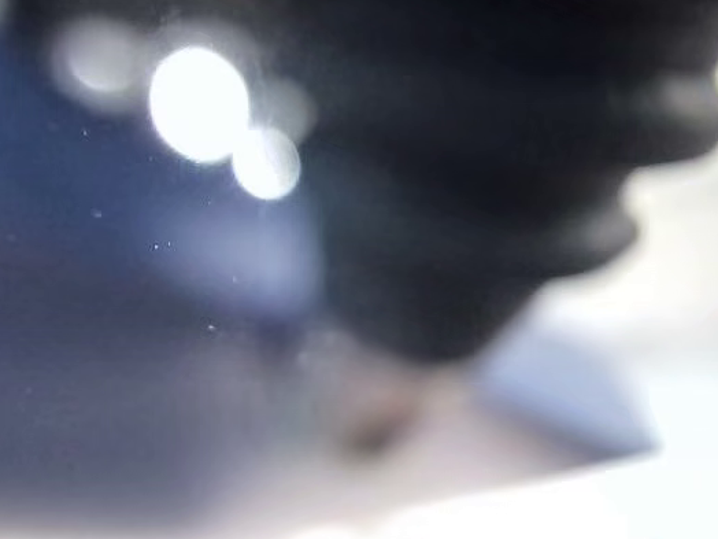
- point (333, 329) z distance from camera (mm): 86
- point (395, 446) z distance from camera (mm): 114
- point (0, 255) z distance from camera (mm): 94
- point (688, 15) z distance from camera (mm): 75
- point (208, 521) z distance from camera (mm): 95
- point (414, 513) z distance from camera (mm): 180
